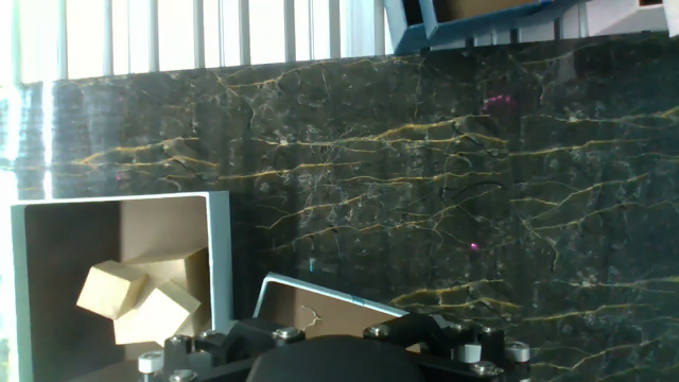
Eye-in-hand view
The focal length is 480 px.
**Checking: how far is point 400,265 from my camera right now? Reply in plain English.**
Seen from the camera, point 400,265 lies at a depth of 429 mm.

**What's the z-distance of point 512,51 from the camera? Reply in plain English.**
From the lens, point 512,51 is about 432 mm away.

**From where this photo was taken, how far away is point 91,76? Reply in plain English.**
The camera is separated from point 91,76 by 423 mm.

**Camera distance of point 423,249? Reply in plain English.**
The range from the camera to point 423,249 is 429 mm.

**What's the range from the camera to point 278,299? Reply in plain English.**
Point 278,299 lies at roughly 419 mm from the camera.

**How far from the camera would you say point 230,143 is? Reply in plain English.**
The camera is separated from point 230,143 by 426 mm.

